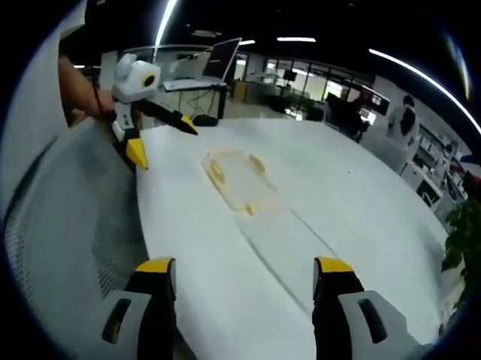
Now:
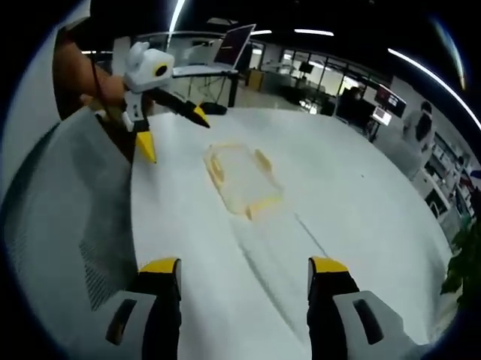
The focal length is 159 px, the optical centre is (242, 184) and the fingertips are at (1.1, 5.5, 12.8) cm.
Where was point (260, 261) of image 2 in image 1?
[265, 250]
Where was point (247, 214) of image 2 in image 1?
[248, 211]
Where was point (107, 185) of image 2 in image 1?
[113, 192]
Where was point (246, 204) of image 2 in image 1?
[246, 202]
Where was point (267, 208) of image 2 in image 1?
[266, 205]
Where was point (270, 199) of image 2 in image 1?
[267, 197]
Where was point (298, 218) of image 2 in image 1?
[296, 214]
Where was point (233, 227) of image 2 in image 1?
[236, 222]
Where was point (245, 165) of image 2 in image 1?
[241, 168]
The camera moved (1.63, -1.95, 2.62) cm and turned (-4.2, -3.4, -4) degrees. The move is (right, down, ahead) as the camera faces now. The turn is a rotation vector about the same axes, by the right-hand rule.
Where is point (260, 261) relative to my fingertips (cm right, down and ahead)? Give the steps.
Match in image 1: (265, 250)
Lens distortion: too large to triangulate
Estimated depth ≈ 19.0 cm
Right of the camera ≈ 2.3 cm
Down from the camera ≈ 10.1 cm
Offset = (right, down, depth) - fingertips = (2.3, 10.1, 19.0) - (1.1, 5.5, 12.8) = (1.2, 4.6, 6.2) cm
Between the fingers? no
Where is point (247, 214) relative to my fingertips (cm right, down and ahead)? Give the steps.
Match in image 1: (248, 211)
Lens distortion: small
With the camera's turn undone = (248, 211) rotated by (4.2, 3.4, 4) degrees = (256, 200)
Parallax in y = 200 - 214 = -14 px
Pixels from centre = 200 - 184 = 16 px
Depth = (focal length · move down - pixels from centre · move ahead) / parallax = (159 · (-1.95) - 16 · 2.62) / (-14) = (-310.05 - 41.92) / (-14) = -351.97 / (-14) = 25.1 cm
Right of the camera = (x - centre x) · depth / focal length = (247 - 242) · 25.1 / 159 = 0.8 cm
Down from the camera = (y - centre y) · depth / focal length = (214 - 184) · 25.1 / 159 = 4.7 cm
Offset = (right, down, depth) - fingertips = (0.8, 4.7, 25.1) - (1.1, 5.5, 12.8) = (-0.3, -0.8, 12.3) cm
Between the fingers? no
